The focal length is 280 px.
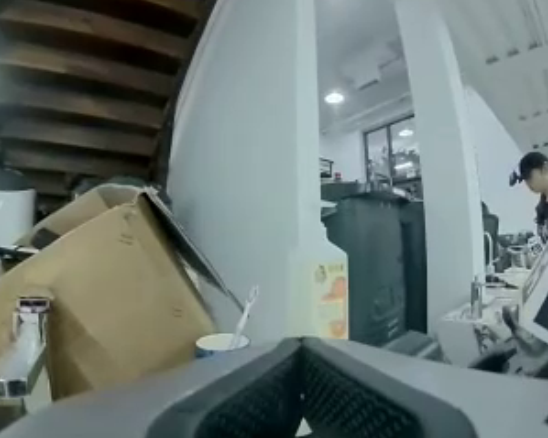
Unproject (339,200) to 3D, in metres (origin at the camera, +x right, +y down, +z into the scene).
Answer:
(0.254, -0.069, 1.042)

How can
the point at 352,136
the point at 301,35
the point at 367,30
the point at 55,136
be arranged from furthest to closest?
the point at 352,136 > the point at 367,30 > the point at 55,136 > the point at 301,35

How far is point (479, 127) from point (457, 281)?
16.550ft

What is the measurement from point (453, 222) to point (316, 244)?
1063mm

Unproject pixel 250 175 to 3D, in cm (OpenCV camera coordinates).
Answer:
(-9.7, -17.7, 110.4)

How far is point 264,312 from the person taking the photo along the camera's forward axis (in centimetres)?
94.5

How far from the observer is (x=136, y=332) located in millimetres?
347

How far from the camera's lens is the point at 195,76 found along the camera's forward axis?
6.421ft

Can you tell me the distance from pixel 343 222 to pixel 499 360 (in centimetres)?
86.1

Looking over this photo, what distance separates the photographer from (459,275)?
1146 mm

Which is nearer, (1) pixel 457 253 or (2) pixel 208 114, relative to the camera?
(1) pixel 457 253

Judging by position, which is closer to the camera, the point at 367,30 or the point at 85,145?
the point at 85,145

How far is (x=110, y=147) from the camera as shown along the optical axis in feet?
6.310

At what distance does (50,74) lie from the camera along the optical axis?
1.403 metres

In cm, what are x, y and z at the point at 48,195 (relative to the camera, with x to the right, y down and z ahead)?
(-187.8, -16.5, 197.5)

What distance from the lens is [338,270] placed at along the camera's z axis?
467 mm

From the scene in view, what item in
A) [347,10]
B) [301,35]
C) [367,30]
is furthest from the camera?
[367,30]

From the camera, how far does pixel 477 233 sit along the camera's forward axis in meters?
1.136

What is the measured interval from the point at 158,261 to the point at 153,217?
5.8 cm

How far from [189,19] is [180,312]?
171.2 cm

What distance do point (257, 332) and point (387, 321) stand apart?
1.806 feet

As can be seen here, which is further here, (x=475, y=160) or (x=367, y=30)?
(x=367, y=30)

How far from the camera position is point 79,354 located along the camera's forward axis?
1.011 feet
